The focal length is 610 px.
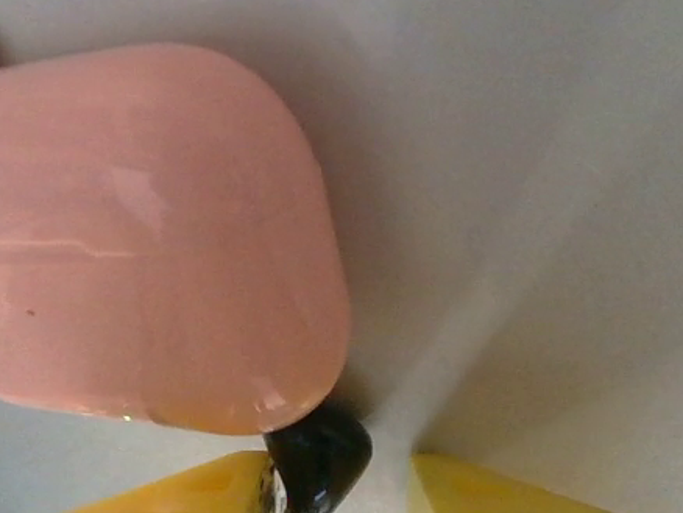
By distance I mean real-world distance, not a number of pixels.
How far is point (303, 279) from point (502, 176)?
0.89 inches

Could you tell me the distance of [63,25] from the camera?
0.068 meters

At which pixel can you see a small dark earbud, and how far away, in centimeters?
(318,467), 7.9 centimeters

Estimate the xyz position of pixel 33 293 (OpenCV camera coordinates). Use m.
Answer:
(-0.032, 0.004, 0.063)

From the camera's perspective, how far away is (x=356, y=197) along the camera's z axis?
68 mm

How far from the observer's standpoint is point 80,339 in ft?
0.213

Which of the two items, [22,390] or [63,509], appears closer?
[22,390]

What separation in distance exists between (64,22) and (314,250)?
4.0 centimetres

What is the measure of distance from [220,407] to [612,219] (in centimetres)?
4.4

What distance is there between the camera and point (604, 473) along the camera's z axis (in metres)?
0.080

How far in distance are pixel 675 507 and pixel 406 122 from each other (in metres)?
0.061

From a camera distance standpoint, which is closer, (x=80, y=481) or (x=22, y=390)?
(x=22, y=390)

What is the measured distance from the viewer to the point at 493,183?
0.204ft

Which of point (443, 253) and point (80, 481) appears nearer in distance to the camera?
point (443, 253)

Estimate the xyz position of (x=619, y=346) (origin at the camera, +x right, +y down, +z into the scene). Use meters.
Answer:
(0.031, 0.010, 0.068)

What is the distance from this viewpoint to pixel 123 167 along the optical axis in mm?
51

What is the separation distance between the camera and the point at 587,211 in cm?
6.1

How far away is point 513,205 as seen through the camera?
6.3cm
